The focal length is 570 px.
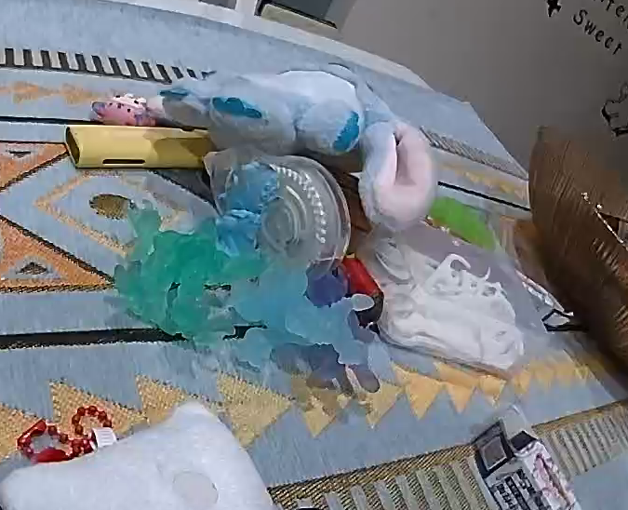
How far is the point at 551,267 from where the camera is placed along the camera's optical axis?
38.5 centimetres

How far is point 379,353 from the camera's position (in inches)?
8.87

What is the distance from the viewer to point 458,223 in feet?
1.05

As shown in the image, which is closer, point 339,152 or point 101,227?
point 101,227

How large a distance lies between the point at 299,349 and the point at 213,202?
0.08 meters

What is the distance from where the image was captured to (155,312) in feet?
0.57

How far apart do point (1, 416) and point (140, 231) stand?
0.259 ft

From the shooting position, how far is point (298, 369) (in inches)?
7.67

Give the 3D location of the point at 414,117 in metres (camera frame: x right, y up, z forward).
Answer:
(0.094, 0.124, 0.505)

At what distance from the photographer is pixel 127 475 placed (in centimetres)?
10.3

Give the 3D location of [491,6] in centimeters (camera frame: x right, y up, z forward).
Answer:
(78.0, 102.6, 214.1)

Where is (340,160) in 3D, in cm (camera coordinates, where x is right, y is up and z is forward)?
(1.2, 4.0, 24.1)

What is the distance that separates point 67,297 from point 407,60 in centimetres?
224.0

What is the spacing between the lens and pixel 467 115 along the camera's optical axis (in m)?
0.61

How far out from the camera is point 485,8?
2.14 meters

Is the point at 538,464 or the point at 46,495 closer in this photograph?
the point at 46,495

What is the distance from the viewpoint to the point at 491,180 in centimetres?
49.0

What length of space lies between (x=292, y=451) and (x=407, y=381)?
0.231ft

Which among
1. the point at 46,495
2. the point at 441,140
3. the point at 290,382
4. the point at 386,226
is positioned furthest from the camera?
the point at 441,140

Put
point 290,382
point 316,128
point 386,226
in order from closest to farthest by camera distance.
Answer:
1. point 290,382
2. point 386,226
3. point 316,128

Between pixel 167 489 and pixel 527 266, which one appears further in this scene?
pixel 527 266

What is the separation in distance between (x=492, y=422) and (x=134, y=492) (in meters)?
0.18

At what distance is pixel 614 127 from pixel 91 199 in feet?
10.91
